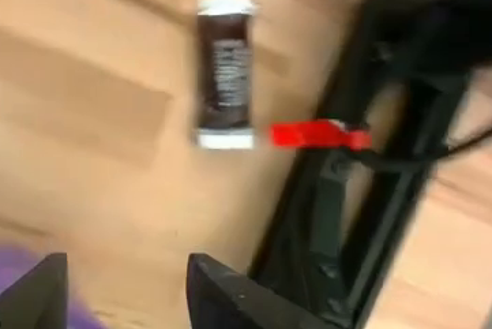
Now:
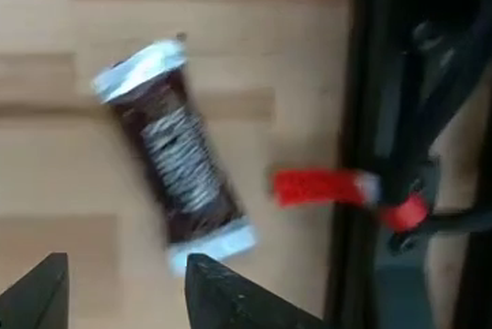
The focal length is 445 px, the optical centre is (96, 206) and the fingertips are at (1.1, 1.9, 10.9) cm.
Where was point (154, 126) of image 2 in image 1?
[223, 42]
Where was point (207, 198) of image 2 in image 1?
[236, 103]
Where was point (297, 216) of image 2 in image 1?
[279, 147]
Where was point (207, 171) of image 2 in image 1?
[242, 85]
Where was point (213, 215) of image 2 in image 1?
[232, 118]
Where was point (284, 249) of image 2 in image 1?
[266, 159]
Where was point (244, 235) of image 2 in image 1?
[246, 140]
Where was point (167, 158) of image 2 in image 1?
[222, 65]
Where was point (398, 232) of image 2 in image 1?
[342, 151]
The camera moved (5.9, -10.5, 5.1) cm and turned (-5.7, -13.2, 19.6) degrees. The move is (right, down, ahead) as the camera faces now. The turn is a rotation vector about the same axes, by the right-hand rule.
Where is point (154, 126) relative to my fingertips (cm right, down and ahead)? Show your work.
Same point in image 1: (223, 42)
Lens distortion: small
Corrected for the turn = (223, 42) rotated by (5.7, 13.2, -19.6) degrees = (269, -84)
Parallax in y = -84 - 126 = -210 px
Pixels from centre = -84 - 206 = -290 px
Depth = (focal length * move down - pixels from centre * move ahead) / parallax = (445 * (-10.5) - (-290) * 5.1) / (-210) = (-4672.5 - (-1479)) / (-210) = -3193.5 / (-210) = 15.2 cm
Right of the camera = (x - centre x) * depth / focal length = (154 - 96) * 15.2 / 445 = 2.0 cm
Down from the camera = (y - centre y) * depth / focal length = (126 - 206) * 15.2 / 445 = -2.7 cm
Offset = (right, down, depth) - fingertips = (2.0, -2.7, 15.2) - (1.1, 1.9, 10.9) = (0.9, -4.6, 4.3) cm
Between the fingers? no
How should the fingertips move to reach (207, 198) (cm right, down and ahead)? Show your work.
Same point in image 1: (236, 103)
Lens distortion: small
Corrected for the turn = (236, 103) rotated by (5.7, 13.2, -19.6) degrees = (306, -23)
Parallax in y = -23 - 198 = -221 px
Pixels from centre = -23 - 206 = -229 px
Depth = (focal length * move down - pixels from centre * move ahead) / parallax = (445 * (-10.5) - (-229) * 5.1) / (-221) = (-4672.5 - (-1167.9)) / (-221) = -3504.6 / (-221) = 15.9 cm
Right of the camera = (x - centre x) * depth / focal length = (207 - 96) * 15.9 / 445 = 4.0 cm
Down from the camera = (y - centre y) * depth / focal length = (198 - 206) * 15.9 / 445 = -0.3 cm
Offset = (right, down, depth) - fingertips = (4.0, -0.3, 15.9) - (1.1, 1.9, 10.9) = (2.9, -2.2, 5.0) cm
Between the fingers? no
